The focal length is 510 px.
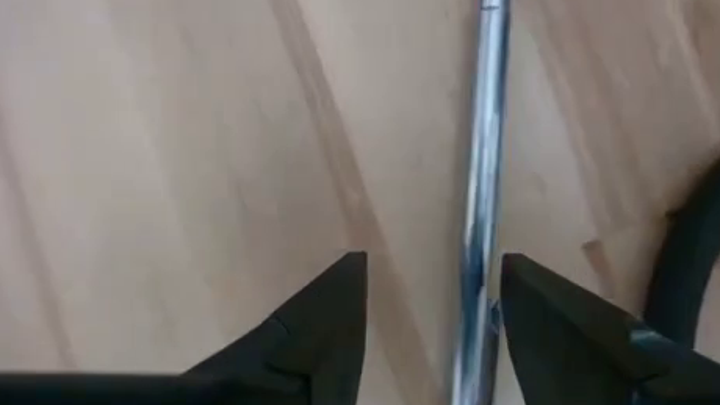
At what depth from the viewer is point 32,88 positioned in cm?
12.1

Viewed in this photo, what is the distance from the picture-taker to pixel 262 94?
0.394 feet

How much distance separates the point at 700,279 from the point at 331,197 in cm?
8.8

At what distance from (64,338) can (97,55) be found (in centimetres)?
6.7

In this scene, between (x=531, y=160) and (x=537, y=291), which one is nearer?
(x=537, y=291)

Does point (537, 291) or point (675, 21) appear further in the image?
point (675, 21)

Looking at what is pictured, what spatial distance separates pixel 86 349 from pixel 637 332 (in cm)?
11.7

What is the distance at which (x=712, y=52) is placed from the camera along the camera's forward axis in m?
0.116

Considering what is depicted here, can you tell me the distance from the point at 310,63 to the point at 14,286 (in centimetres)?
8.7

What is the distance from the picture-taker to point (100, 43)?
121 millimetres

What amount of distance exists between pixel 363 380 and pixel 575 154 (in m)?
0.074

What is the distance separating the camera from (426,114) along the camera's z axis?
0.119 meters

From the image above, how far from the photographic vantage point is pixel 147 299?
12.3 centimetres

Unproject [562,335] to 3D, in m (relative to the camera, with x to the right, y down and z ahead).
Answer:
(0.031, 0.020, 0.076)

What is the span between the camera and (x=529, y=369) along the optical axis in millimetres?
89

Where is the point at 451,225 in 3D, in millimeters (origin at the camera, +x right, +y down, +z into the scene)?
(22, 6, 120)

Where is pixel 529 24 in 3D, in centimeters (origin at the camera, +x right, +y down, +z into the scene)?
(4.1, -4.3, 11.8)

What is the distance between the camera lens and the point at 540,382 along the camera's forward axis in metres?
0.084

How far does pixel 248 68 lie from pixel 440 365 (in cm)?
8.4

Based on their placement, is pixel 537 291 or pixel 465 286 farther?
pixel 465 286

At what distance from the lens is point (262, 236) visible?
0.398ft
